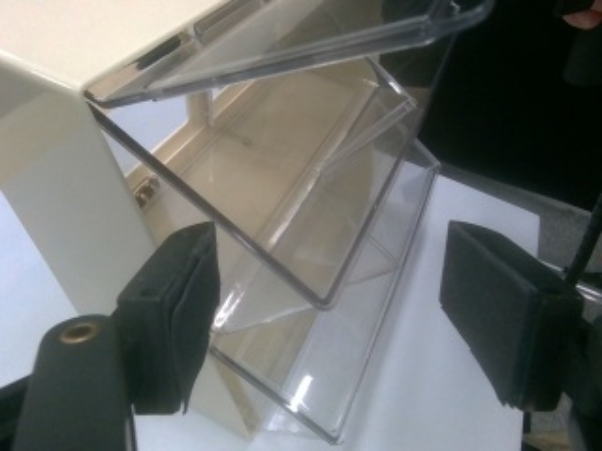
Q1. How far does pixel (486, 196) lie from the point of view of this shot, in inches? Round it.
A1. roughly 19in

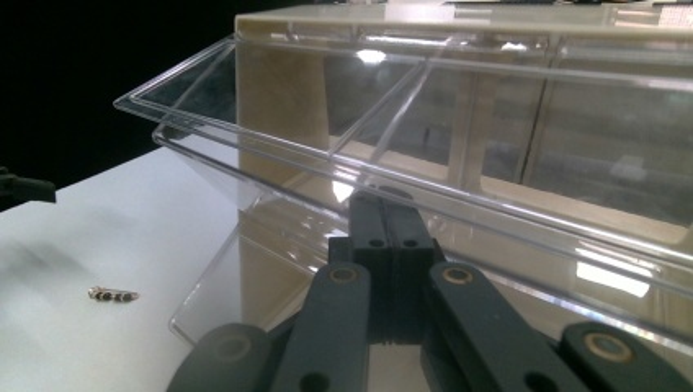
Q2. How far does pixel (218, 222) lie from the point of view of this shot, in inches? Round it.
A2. roughly 18in

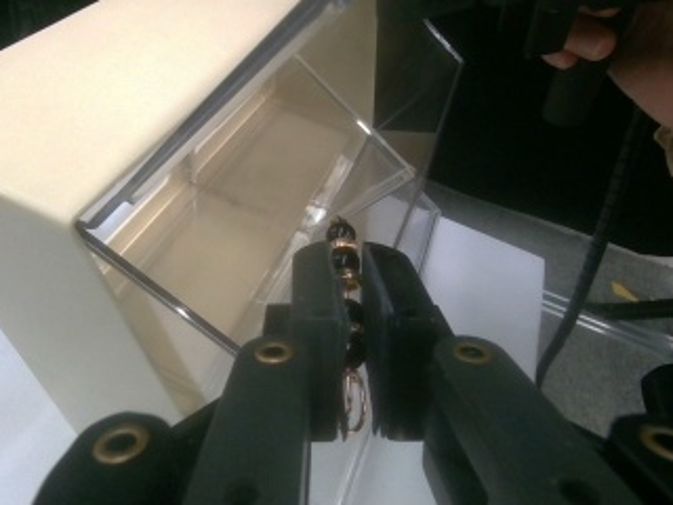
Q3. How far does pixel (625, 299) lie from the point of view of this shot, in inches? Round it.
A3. roughly 61in

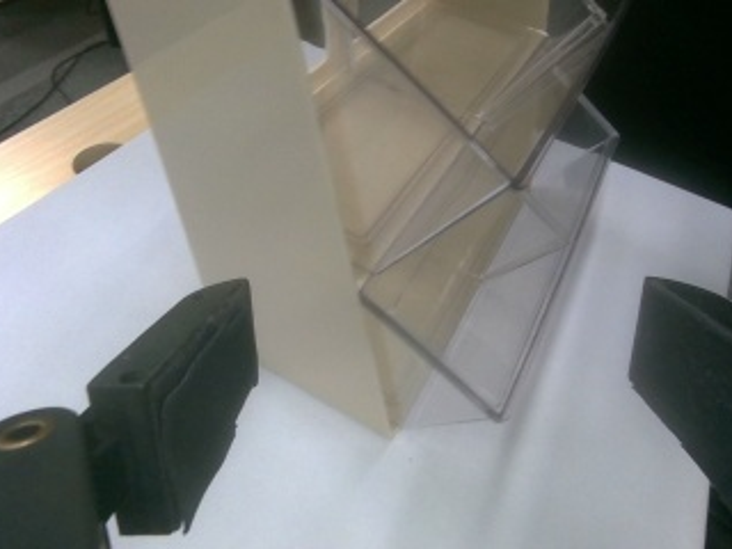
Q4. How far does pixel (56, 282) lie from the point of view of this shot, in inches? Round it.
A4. roughly 14in

